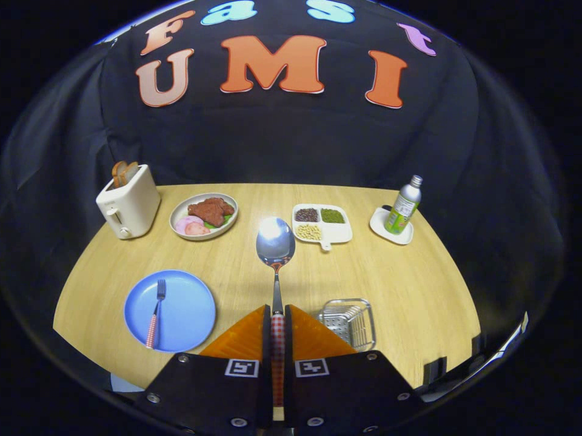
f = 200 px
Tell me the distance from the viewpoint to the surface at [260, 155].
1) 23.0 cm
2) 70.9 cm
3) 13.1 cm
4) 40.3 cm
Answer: 2)
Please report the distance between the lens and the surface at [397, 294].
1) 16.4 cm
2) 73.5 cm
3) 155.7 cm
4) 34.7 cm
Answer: 4)
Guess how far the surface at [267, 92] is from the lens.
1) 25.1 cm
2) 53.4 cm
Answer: 2)
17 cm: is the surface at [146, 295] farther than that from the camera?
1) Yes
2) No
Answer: 1)
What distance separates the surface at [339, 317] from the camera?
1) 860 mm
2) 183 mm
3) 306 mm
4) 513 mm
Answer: 3)
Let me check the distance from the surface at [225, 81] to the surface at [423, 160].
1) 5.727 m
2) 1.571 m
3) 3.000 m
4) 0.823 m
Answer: 4)
